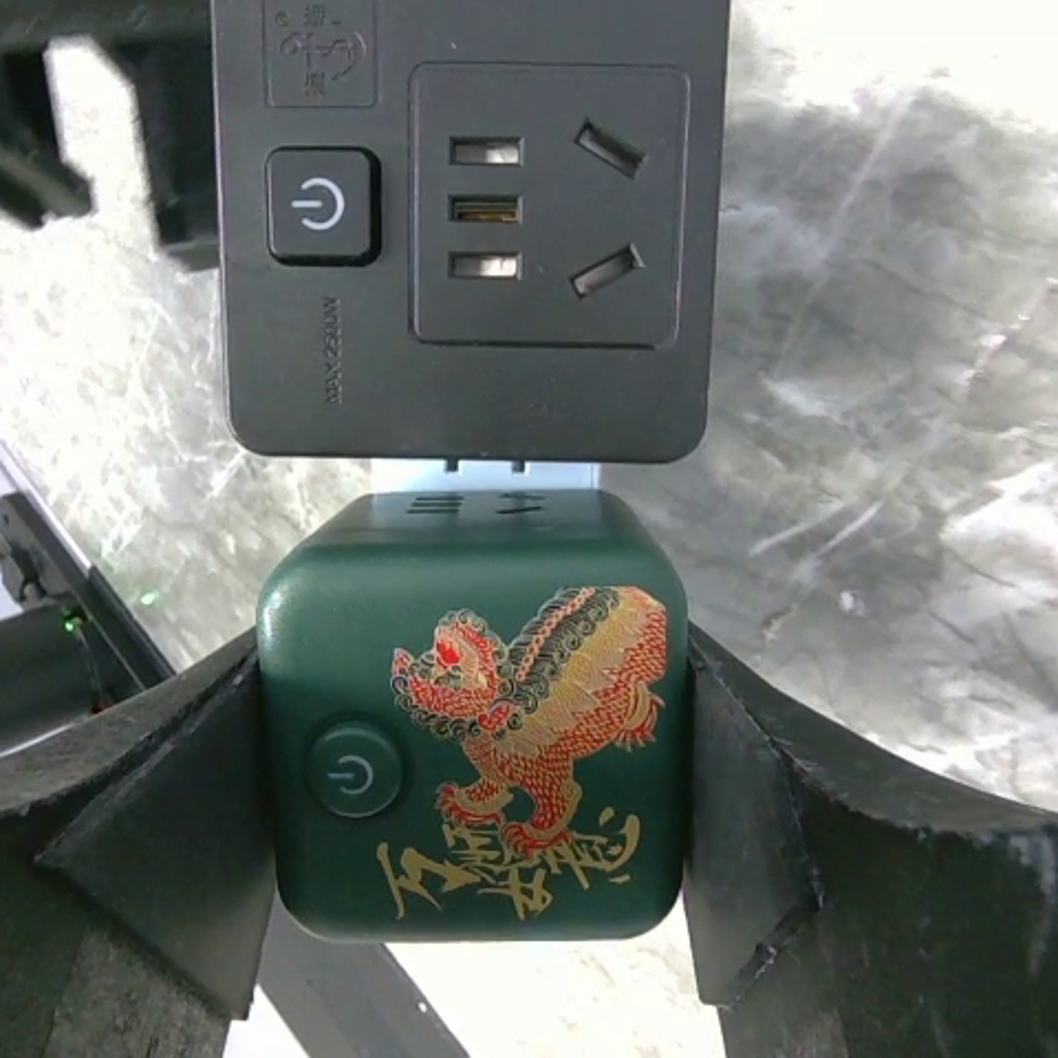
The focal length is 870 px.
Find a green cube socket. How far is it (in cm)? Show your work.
Pixel: (474, 651)
Opposite edges: (472, 495), (478, 938)
Span in pixels = sqrt((478 - 472)**2 + (938 - 495)**2) = 443 px
Actual span ~ 5.9 cm
Depth = focal length * actual span / span in pixels = 870 * 5.9 / 443 = 11.6 cm
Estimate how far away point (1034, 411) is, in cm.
14.6
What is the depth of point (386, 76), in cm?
9.0
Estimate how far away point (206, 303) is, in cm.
30.4
